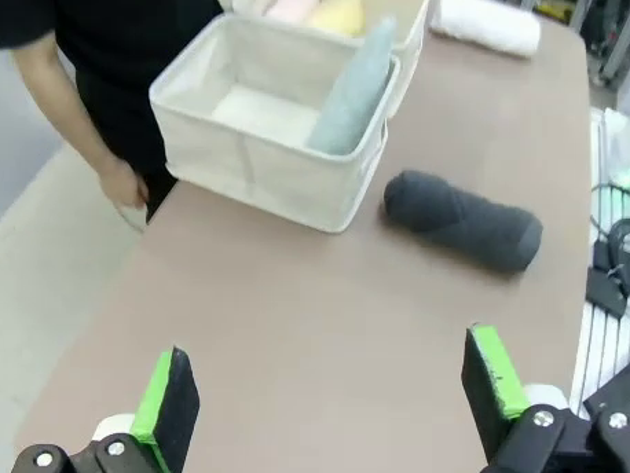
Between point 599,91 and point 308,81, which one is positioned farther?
point 599,91

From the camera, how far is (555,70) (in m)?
0.888

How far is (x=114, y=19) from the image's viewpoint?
66.1 cm

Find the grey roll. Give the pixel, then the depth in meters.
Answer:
(465, 223), 0.601 meters

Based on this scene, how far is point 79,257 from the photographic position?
1586mm

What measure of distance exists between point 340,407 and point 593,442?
18.68 inches

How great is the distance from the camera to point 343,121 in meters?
0.618

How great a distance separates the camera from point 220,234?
647 mm

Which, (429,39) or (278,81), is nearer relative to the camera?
(278,81)

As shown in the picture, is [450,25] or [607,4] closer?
[450,25]

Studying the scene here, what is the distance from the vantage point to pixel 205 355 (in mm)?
561

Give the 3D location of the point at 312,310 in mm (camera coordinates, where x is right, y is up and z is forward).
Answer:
(-2, -89, 600)

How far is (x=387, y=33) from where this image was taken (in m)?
0.585

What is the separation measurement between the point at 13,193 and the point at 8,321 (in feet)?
1.876

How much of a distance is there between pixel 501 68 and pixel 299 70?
1.356 ft

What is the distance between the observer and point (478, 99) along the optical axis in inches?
32.19

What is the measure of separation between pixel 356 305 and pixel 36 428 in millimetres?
416

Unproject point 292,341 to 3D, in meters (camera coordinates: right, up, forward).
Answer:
(-0.026, -0.124, 0.577)
